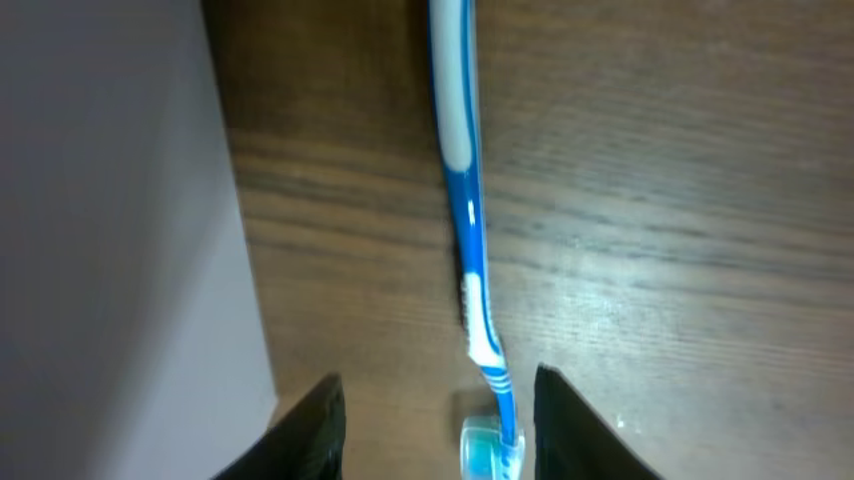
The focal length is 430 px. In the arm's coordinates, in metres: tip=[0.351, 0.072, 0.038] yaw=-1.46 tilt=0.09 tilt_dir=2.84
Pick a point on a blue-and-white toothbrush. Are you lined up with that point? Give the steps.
Blue-and-white toothbrush: pixel (494, 439)
Where the gripper would land: (429, 274)
Error right in the picture ~ 0.026 m
Error up in the picture ~ -0.073 m
Picture right, in the arm's axes = (cos(yaw), sin(yaw)) = (cos(-1.46), sin(-1.46)) = (0.111, -0.994)
Picture up, in the arm's axes = (-sin(yaw), cos(yaw)) = (0.994, 0.111)
Move = error right * picture right + error up * picture up = 0.026 * (0.111, -0.994) + (-0.073) * (0.994, 0.111) = (-0.070, -0.034) m
New position = tip + move = (0.351, 0.072) + (-0.070, -0.034) = (0.281, 0.038) m
Length of the move = sqrt((-0.070)**2 + (-0.034)**2) = 0.078 m
Lined up (within 0.02 m)? 0.078 >= 0.02, so no
